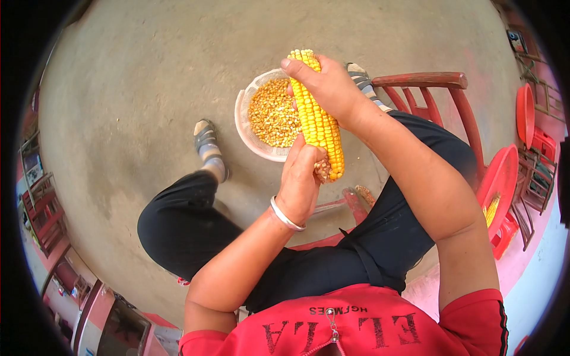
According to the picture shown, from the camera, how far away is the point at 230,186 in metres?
0.684

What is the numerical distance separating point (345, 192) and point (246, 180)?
39.3 cm

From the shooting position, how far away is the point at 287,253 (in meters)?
0.424

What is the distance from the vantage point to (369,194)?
741 mm

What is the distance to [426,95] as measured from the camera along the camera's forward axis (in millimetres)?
351

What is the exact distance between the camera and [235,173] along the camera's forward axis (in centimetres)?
66.8

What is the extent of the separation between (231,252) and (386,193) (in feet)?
1.041

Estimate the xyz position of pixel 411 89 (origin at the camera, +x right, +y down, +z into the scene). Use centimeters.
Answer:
(34.5, -27.6, 40.5)

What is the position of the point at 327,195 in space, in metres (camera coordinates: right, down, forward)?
(0.130, 0.053, 0.740)

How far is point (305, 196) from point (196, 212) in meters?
0.196

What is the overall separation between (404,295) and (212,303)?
1.524m

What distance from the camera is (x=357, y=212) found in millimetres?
580

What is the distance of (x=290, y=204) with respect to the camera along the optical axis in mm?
213

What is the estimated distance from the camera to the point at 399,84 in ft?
1.328

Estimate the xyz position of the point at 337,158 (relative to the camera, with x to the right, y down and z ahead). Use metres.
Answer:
(0.056, -0.032, 0.237)

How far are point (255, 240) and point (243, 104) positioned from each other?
43.5 cm

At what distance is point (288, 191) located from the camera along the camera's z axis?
21.0 cm

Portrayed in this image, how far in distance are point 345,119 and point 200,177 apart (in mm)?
389
